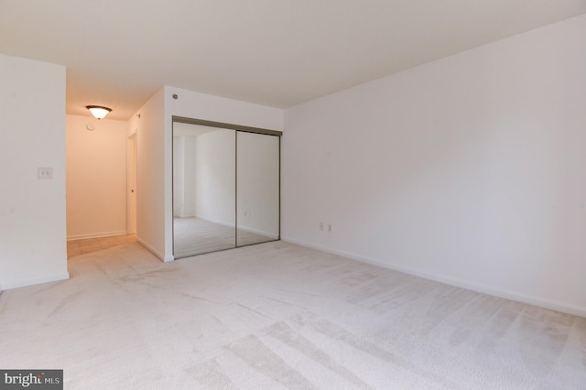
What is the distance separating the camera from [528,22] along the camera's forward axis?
2.53 meters

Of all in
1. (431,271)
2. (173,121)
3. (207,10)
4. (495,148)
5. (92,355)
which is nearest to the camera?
(92,355)

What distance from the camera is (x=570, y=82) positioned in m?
2.49

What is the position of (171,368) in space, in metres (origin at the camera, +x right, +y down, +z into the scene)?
(-0.74, 1.06, 1.76)

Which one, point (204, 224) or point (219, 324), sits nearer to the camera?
point (219, 324)

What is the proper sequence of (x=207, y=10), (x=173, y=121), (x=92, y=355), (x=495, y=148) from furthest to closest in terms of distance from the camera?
(x=173, y=121)
(x=495, y=148)
(x=207, y=10)
(x=92, y=355)

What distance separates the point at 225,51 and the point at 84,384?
2.96 m

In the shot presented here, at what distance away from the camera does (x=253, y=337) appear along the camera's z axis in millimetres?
2111

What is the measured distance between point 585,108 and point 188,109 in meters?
4.43

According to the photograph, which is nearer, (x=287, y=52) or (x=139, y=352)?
(x=139, y=352)

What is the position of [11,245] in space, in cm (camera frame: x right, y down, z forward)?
(-304, 55, 311)

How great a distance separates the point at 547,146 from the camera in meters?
2.61

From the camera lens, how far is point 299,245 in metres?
5.14

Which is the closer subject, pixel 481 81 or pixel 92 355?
pixel 92 355

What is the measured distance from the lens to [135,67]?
11.1ft

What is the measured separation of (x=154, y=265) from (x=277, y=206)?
2410mm

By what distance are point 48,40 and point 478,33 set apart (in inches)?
160

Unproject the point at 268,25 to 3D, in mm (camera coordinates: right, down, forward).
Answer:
(-211, -1478, 2508)

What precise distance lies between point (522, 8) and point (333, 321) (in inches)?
116

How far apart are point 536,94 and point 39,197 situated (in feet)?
17.1

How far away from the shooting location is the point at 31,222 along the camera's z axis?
3.20m

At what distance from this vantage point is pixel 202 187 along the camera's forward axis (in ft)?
15.8

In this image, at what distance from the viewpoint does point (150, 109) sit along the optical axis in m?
4.57
